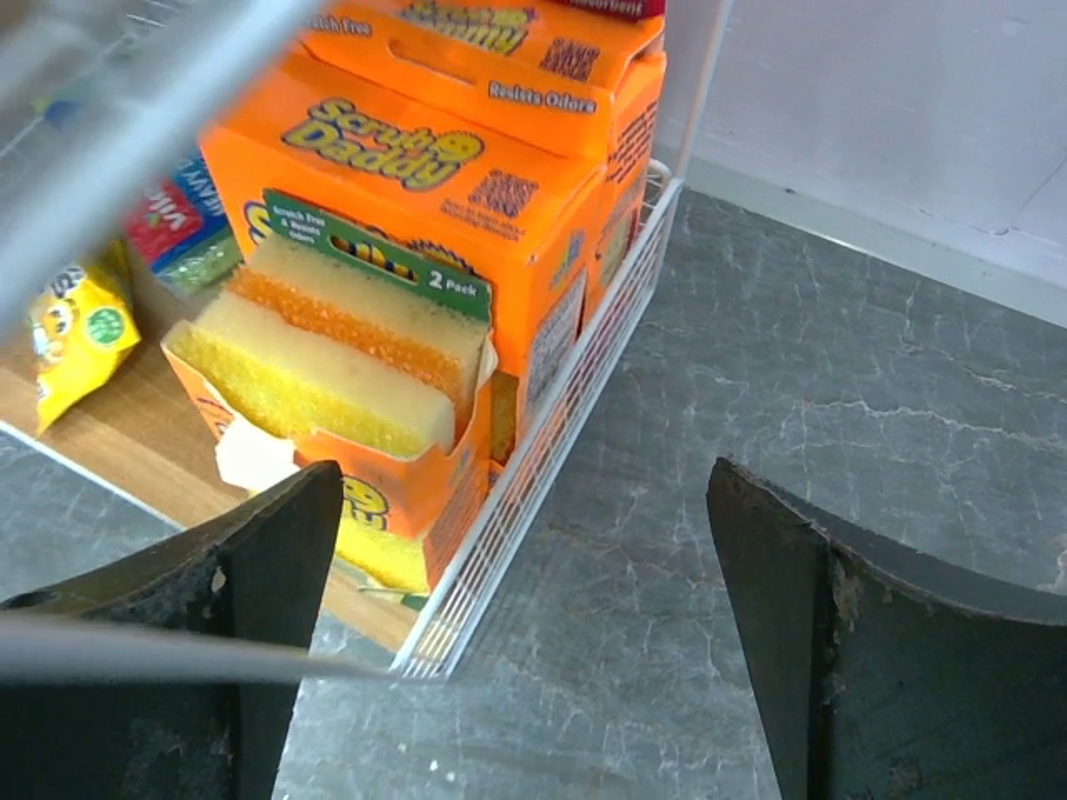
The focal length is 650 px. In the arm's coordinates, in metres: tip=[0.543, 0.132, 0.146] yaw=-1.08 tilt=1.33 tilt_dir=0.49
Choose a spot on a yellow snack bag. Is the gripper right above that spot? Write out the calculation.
Yellow snack bag: pixel (84, 325)
Where the gripper would land: (528, 581)
Gap right in the picture: about -0.183 m
Gap up in the picture: about 0.099 m
Picture right, in the arm's axes = (cos(yaw), sin(yaw)) = (cos(-1.08), sin(-1.08)) = (0.471, -0.882)
Picture up, in the arm's axes = (-sin(yaw), cos(yaw)) = (0.882, 0.471)
Move = gap right * picture right + gap up * picture up = -0.183 * (0.471, -0.882) + 0.099 * (0.882, 0.471) = (0.001, 0.208) m
Target = tip + move = (0.543, 0.132) + (0.001, 0.208) = (0.544, 0.340) m
Distance to move = sqrt(0.001^2 + 0.208^2) = 0.208 m
Lined up (within 0.02 m)? 0.208 >= 0.02, so no
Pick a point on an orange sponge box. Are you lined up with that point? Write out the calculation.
Orange sponge box: pixel (457, 54)
Where the gripper would land: (528, 581)
Gap right in the picture: about -0.014 m
Gap up in the picture: about 0.096 m
Picture right, in the arm's axes = (cos(yaw), sin(yaw)) = (cos(-1.08), sin(-1.08)) = (0.471, -0.882)
Picture up, in the arm's axes = (-sin(yaw), cos(yaw)) = (0.882, 0.471)
Move = gap right * picture right + gap up * picture up = -0.014 * (0.471, -0.882) + 0.096 * (0.882, 0.471) = (0.078, 0.058) m
Target = tip + move = (0.543, 0.132) + (0.078, 0.058) = (0.621, 0.190) m
Distance to move = sqrt(0.078^2 + 0.058^2) = 0.097 m
Lined up (within 0.02 m)? 0.097 >= 0.02, so no
